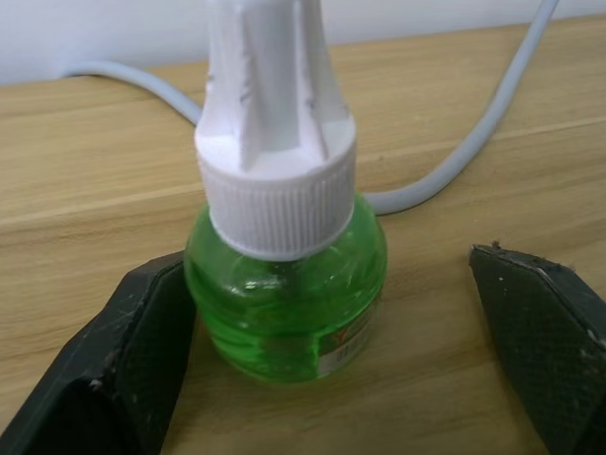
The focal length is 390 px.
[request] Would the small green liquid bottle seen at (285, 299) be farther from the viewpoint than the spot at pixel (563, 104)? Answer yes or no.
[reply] No.
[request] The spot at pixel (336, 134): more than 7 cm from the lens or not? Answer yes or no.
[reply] No.
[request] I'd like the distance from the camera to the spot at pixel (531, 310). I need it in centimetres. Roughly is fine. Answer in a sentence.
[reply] The z-distance from the camera to the spot at pixel (531, 310) is 7 cm.
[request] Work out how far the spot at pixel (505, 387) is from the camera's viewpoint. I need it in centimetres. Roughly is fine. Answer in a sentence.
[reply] The spot at pixel (505, 387) sits 9 cm from the camera.
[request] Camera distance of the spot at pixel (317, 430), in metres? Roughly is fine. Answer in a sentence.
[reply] The spot at pixel (317, 430) sits 0.08 m from the camera.
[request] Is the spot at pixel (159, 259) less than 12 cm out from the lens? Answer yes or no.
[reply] Yes.
